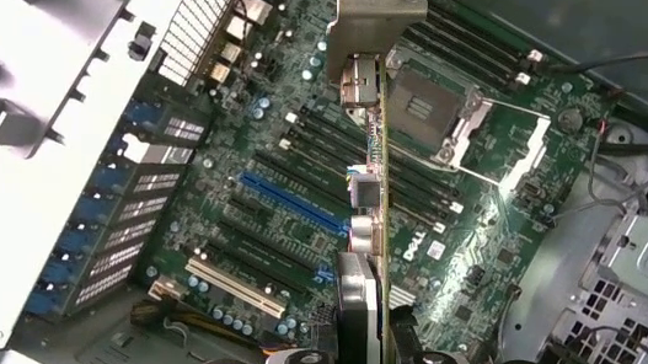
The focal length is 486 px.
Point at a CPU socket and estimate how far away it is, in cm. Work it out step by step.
Position in the image: (435, 106)
Opposite edges: (405, 134), (433, 81)
Apparent span = √((433 - 405)² + (134 - 81)²) = 60 px
True span ≈ 4.9 cm
Depth = focal length × true span / apparent span = 486 × 4.9 / 60 = 39.7 cm
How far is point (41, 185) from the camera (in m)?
0.407
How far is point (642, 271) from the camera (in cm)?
32.1
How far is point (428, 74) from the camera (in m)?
0.391
